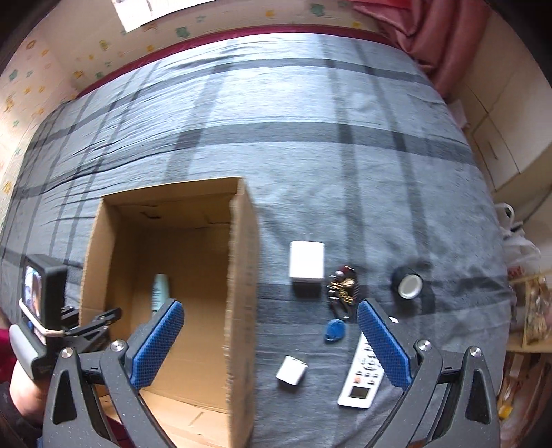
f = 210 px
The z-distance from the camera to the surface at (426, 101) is 36.0 centimeters.
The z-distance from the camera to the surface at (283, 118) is 37.0 centimeters.
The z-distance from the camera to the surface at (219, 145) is 36.2 centimeters.
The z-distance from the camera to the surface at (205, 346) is 25.9 centimeters.
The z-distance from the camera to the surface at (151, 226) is 31.2 centimeters.
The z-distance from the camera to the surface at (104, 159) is 41.3 centimeters.
